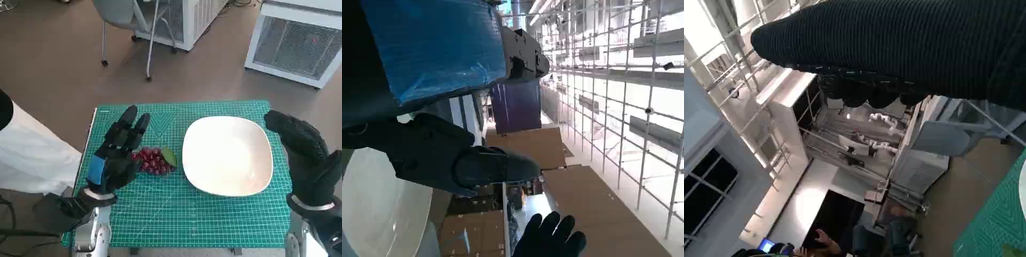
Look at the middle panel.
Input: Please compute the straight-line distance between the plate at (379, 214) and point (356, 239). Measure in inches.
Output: Around 2.3 inches
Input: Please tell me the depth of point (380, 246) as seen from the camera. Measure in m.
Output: Around 0.338 metres
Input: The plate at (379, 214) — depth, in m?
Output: Around 0.345 metres
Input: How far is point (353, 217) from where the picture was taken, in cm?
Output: Around 28.6 centimetres
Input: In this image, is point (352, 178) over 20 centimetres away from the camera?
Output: Yes
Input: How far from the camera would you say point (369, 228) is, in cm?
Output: Around 31.4 centimetres
